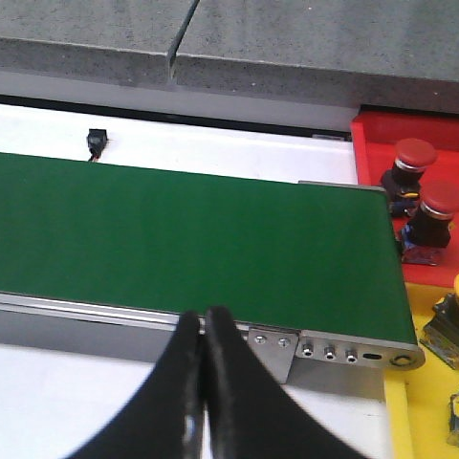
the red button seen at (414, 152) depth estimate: 43.2 cm
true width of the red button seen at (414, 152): 3.4 cm
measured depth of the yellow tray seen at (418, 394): 35.1 cm
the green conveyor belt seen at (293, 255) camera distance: 35.5 cm
